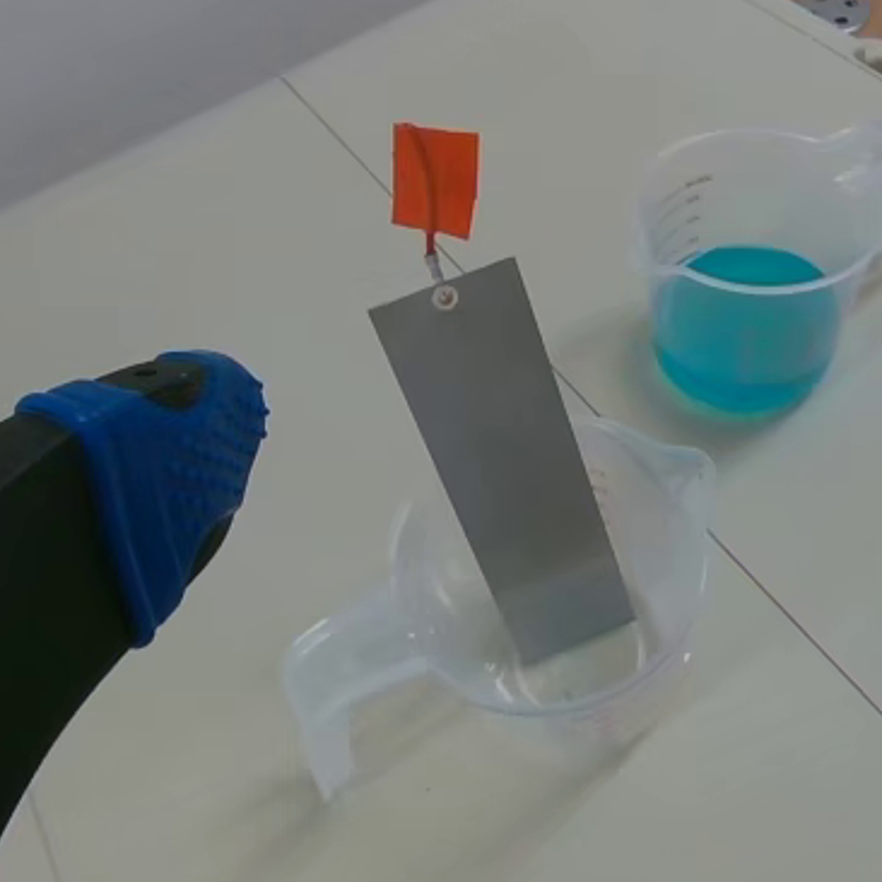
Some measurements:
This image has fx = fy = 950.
I'm curious, is the metal plate at pixel x=471, y=357 wider than 20 mm? Write 1 for yes and 0 for no. -> 1
The blue solution is where the metal plate at pixel x=471, y=357 has to end up. Which way does it move, left or right? -> right
